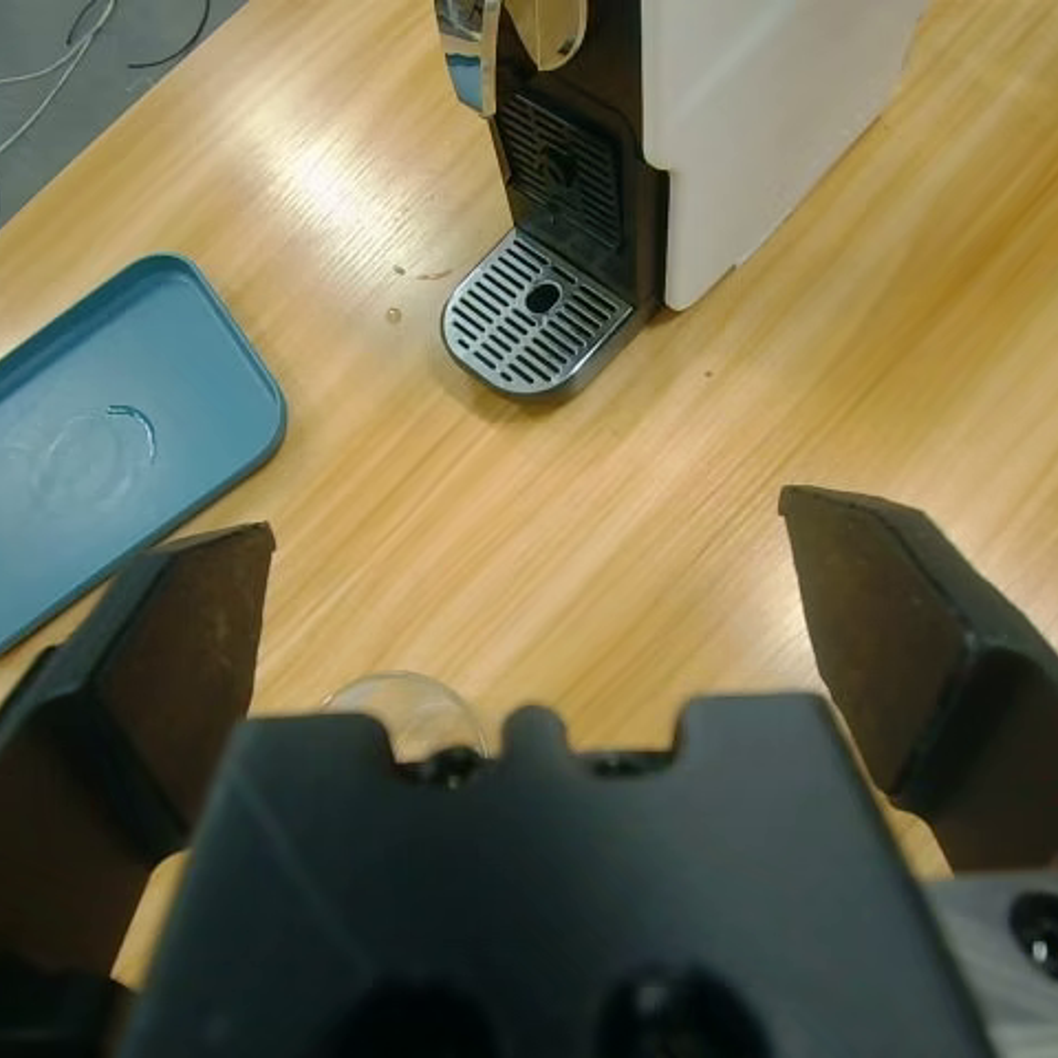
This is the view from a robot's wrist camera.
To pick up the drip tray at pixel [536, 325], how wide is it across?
Edge to edge, the drip tray at pixel [536, 325] spans 3.4 inches.
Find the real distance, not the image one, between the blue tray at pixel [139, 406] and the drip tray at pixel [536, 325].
The segment joining the blue tray at pixel [139, 406] and the drip tray at pixel [536, 325] has a length of 9.5 inches.
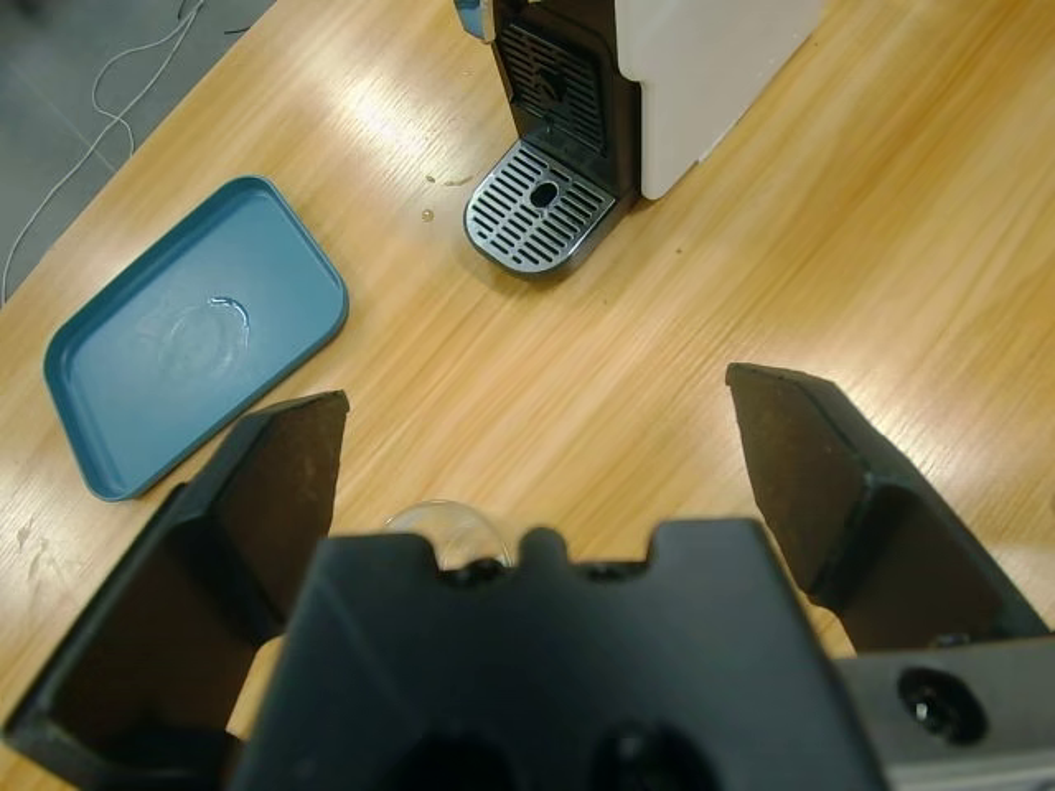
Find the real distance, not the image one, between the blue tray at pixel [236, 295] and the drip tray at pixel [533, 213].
The segment joining the blue tray at pixel [236, 295] and the drip tray at pixel [533, 213] has a length of 9.3 inches.
